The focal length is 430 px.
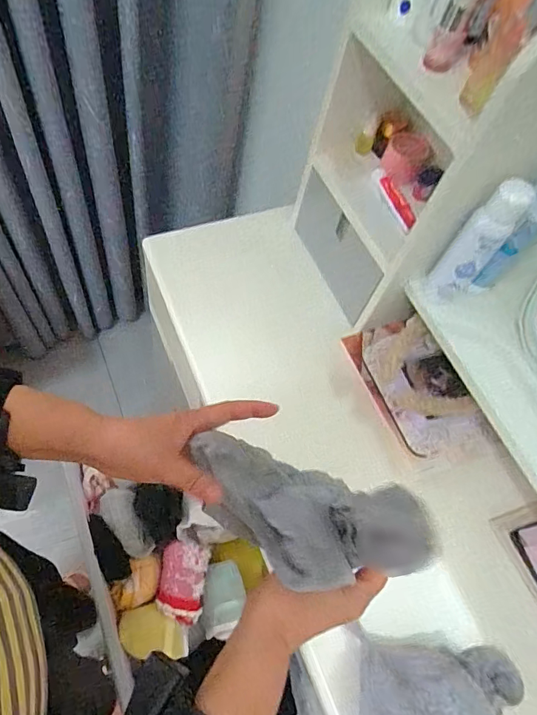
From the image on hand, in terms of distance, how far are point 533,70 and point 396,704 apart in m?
0.57

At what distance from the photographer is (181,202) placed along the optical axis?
1284mm

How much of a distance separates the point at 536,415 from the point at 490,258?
19.6 cm

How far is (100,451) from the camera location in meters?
0.30

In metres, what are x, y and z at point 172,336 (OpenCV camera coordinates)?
(-0.187, -0.027, 0.806)

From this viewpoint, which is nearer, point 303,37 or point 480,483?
point 480,483

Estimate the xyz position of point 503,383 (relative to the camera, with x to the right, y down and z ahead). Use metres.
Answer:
(0.282, 0.046, 0.603)

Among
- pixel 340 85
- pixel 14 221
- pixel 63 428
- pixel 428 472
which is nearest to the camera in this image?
pixel 63 428

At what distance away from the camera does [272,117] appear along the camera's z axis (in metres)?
1.26

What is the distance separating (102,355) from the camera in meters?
1.39

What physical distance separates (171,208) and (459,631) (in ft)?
3.87

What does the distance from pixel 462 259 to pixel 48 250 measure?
3.312ft

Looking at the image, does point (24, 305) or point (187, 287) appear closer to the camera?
point (187, 287)

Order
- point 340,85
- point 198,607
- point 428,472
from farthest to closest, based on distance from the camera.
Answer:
point 340,85 > point 428,472 > point 198,607

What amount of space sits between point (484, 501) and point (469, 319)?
0.23m

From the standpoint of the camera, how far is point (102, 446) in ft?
1.00

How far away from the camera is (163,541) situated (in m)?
0.53

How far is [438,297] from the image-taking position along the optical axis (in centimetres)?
60.9

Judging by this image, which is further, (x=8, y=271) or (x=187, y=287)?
(x=8, y=271)

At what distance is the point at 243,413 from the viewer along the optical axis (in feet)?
1.20

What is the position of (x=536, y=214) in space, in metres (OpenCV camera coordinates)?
(0.257, -0.129, 0.522)

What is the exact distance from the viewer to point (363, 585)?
1.064ft

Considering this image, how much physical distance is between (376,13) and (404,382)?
41.0 centimetres
